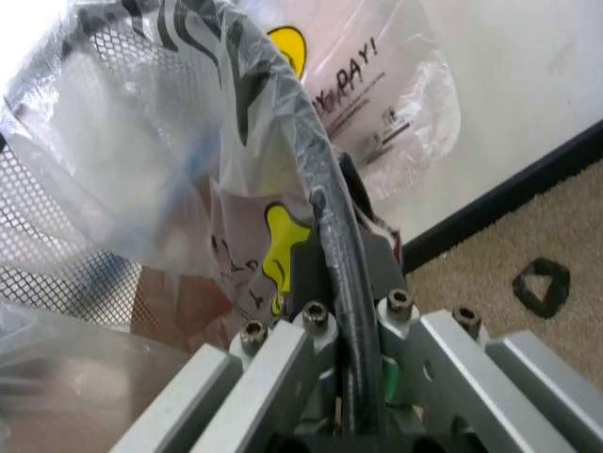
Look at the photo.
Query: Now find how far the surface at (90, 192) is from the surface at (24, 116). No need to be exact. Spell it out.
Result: Four centimetres.
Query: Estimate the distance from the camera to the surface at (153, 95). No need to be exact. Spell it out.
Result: Fifteen centimetres.
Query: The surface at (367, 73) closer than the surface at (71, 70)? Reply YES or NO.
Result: NO.
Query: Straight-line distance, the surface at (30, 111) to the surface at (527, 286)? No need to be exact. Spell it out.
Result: Fifty-five centimetres.
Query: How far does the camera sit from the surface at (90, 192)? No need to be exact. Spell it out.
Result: Eighteen centimetres.
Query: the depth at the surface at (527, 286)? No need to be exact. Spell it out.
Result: Forty-three centimetres.
